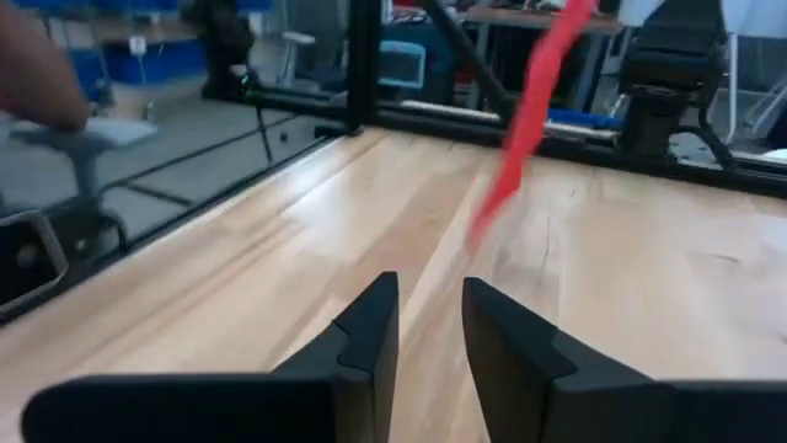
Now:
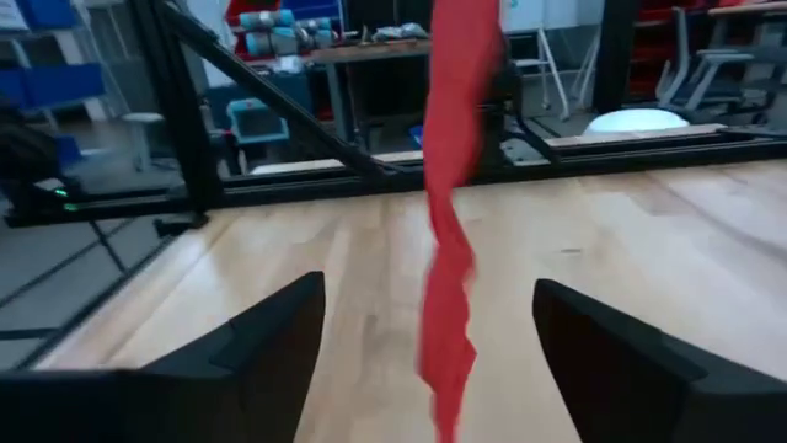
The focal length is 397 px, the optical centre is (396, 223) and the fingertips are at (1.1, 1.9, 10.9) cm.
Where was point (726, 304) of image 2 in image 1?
out of view
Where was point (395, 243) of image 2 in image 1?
[533, 198]
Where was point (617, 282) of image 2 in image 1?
[776, 301]
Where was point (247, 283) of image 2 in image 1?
[389, 194]
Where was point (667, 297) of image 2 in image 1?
out of view
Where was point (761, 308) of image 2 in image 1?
out of view
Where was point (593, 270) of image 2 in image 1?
[750, 282]
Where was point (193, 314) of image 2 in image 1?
[329, 213]
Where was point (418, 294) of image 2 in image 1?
[551, 247]
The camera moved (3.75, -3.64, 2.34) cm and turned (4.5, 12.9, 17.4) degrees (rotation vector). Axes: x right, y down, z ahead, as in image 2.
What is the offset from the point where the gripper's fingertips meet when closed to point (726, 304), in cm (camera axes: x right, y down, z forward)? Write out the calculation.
Same point in image 1: out of view, so can't triangulate
Estimated depth ≈ 25.2 cm
Right of the camera ≈ 21.2 cm
Down from the camera ≈ 5.2 cm
From the fingertips = (right, down, depth) - fingertips = (21.2, 5.2, 25.2) - (1.1, 1.9, 10.9) = (20.1, 3.3, 14.3) cm
If I closed now, would that point be between the fingertips? no
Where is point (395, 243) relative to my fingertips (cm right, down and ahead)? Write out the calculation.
Same point in image 1: (533, 198)
Lens distortion: small
Without the rotation = (533, 198) rotated by (-4.5, -12.9, -17.4) degrees = (431, 205)
Disparity in y = 205 - 243 = -38 px
Pixels from centre = 205 - 223 = -18 px
Depth = (focal length × move down - pixels from centre × move ahead) / disparity = (397 × (-3.64) - (-18) × 2.34) / (-38) = (-1445.08 - (-42.12)) / (-38) = -1402.96 / (-38) = 36.9 cm
Right of the camera = (x - centre x) × depth / focal length = (395 - 396) × 36.9 / 397 = -0.1 cm
Down from the camera = (y - centre y) × depth / focal length = (243 - 223) × 36.9 / 397 = 1.9 cm
From the fingertips = (right, down, depth) - fingertips = (-0.1, 1.9, 36.9) - (1.1, 1.9, 10.9) = (-1.2, 0.0, 26.0) cm
If I closed now, would that point be between the fingertips? no
